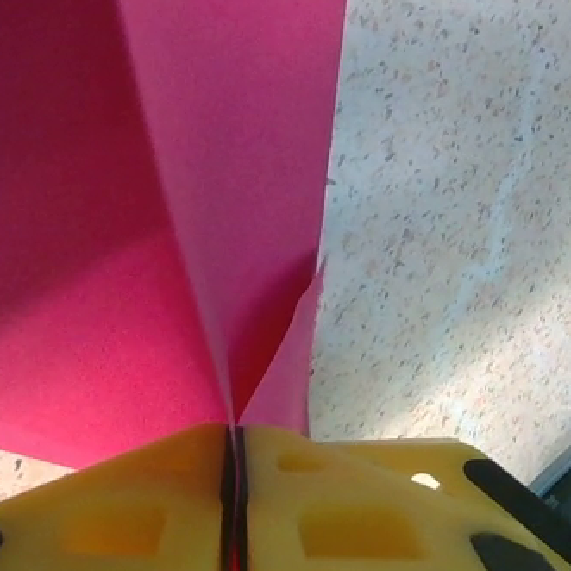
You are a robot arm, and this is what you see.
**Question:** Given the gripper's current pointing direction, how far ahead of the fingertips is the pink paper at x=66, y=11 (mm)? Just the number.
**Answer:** 26

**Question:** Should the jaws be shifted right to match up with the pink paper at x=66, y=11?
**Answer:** No.

